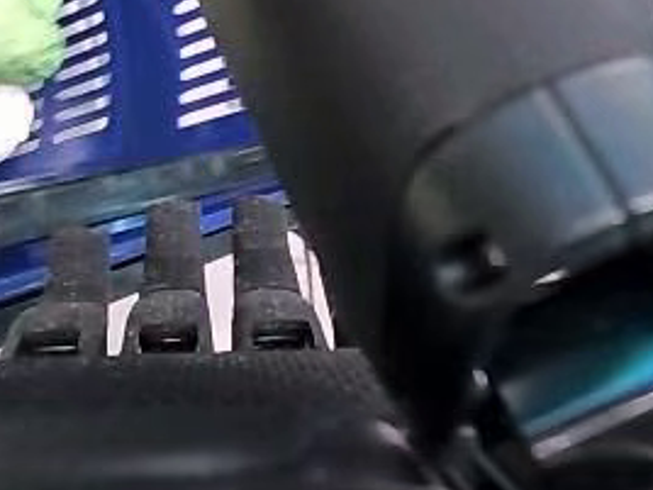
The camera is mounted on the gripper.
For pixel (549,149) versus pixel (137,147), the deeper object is pixel (137,147).
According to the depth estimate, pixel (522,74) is 5.5 cm from the camera.
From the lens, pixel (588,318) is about 6.3 cm away.
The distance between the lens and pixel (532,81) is 5.5 cm.
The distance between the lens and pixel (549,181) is 5.3 cm.
